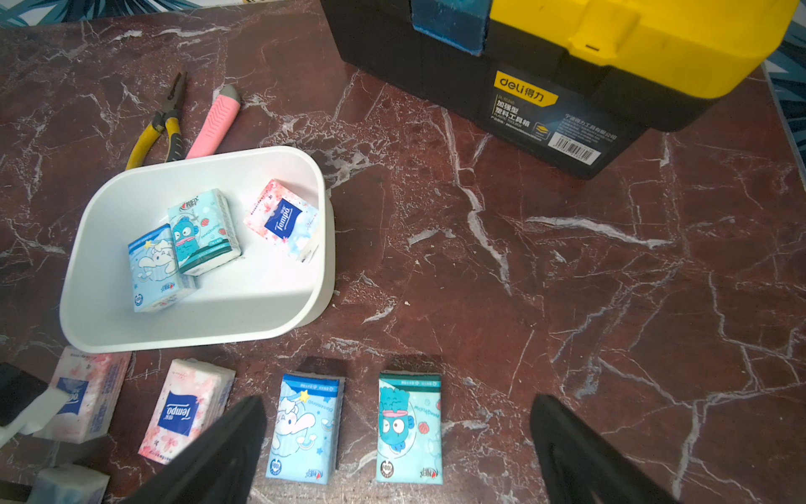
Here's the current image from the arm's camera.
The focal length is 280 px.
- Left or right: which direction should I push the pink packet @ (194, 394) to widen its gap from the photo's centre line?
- Left
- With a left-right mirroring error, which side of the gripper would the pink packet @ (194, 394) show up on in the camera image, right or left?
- Right
